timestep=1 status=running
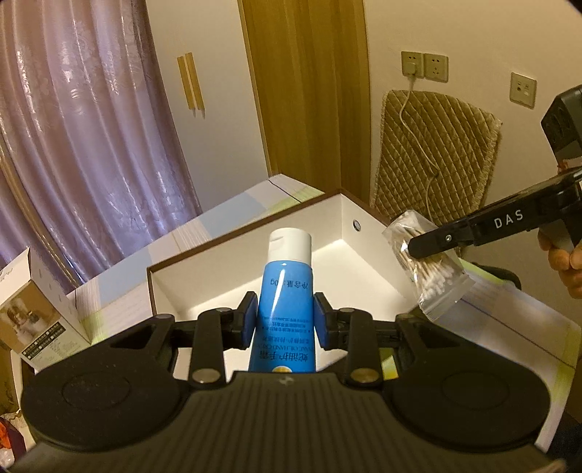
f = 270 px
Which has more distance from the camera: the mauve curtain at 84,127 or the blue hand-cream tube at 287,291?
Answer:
the mauve curtain
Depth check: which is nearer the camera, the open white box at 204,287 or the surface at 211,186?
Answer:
the open white box at 204,287
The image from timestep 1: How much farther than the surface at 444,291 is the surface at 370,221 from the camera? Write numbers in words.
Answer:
twenty-two centimetres
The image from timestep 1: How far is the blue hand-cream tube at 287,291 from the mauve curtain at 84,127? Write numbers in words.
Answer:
one hundred thirty-eight centimetres
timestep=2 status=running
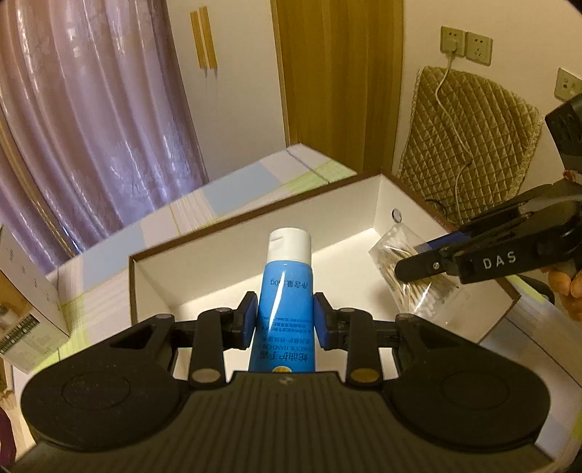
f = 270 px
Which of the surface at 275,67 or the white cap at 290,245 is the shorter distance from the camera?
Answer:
the white cap at 290,245
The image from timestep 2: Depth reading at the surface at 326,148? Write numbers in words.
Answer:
seventy-four centimetres
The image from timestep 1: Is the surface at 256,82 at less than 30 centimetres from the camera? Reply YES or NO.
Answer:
NO
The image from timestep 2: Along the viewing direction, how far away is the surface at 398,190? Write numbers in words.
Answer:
thirty-three centimetres
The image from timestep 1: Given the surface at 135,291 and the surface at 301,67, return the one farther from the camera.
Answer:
the surface at 301,67
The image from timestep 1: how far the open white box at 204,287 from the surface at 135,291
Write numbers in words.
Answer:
eighteen centimetres
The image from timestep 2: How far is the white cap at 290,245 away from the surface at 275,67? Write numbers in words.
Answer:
fifty-three centimetres
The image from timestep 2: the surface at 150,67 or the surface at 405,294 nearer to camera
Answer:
the surface at 405,294
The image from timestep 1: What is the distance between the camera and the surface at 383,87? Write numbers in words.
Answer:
eighty-four centimetres
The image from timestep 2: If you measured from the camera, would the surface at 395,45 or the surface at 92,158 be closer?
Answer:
the surface at 395,45
